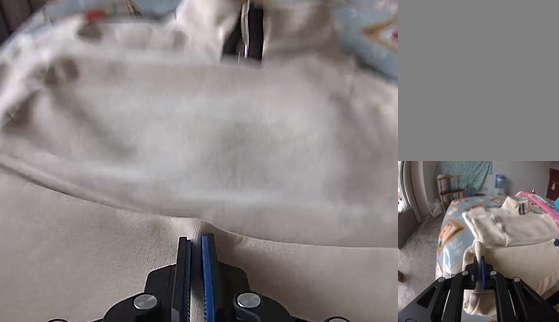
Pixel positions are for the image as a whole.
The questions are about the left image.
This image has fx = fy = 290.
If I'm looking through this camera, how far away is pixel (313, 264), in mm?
146 mm
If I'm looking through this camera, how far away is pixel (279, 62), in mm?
276 mm
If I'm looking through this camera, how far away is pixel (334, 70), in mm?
277 mm
